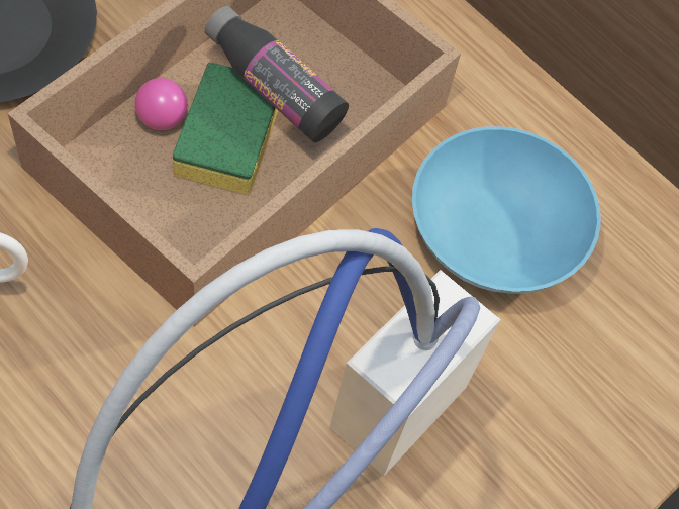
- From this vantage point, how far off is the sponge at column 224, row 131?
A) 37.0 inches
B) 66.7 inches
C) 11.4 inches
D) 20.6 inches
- A) 37.0 inches
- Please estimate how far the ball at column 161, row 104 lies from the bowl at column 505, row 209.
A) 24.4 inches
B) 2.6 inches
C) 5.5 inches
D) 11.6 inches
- D) 11.6 inches
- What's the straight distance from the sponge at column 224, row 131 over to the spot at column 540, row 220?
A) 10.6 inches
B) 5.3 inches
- A) 10.6 inches
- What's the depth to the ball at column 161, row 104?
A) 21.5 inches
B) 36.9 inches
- B) 36.9 inches
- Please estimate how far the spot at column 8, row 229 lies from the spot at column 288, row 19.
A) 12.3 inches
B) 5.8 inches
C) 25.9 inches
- A) 12.3 inches
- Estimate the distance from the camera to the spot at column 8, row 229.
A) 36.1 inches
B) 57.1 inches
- A) 36.1 inches
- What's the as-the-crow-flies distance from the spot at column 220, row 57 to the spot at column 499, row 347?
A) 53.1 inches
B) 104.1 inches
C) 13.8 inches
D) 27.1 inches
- C) 13.8 inches
